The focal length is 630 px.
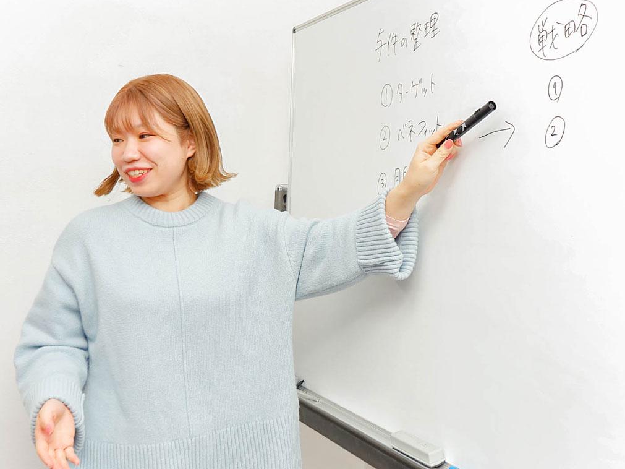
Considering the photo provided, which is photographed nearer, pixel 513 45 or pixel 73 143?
pixel 513 45

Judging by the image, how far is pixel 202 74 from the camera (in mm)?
1575

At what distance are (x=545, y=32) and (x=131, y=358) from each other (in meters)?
0.76

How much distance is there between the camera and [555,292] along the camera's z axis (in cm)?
78

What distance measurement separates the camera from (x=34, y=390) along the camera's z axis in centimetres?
93

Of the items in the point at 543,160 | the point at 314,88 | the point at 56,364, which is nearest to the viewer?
the point at 543,160

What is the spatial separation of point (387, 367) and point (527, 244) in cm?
37

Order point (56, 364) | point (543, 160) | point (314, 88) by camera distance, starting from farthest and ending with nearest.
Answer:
point (314, 88) > point (56, 364) > point (543, 160)

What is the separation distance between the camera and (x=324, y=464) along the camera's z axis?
1765 mm

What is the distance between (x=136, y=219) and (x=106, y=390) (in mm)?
286

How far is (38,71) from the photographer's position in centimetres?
141

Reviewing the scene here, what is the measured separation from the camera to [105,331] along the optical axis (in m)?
1.01

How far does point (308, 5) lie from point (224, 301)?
965mm

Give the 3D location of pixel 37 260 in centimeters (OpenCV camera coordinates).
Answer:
(-63, 6, 145)

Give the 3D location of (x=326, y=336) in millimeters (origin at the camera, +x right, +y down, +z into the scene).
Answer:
(29, 205, 1259)

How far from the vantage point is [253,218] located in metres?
1.09

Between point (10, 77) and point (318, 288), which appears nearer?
point (318, 288)

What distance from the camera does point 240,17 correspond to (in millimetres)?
1603

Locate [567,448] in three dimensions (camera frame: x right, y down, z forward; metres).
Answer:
(0.31, 0.26, 0.77)

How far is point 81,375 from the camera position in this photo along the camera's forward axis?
1013 millimetres

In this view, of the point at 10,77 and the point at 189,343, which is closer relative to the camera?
the point at 189,343

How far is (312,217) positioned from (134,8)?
0.67 metres

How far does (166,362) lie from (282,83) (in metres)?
0.90
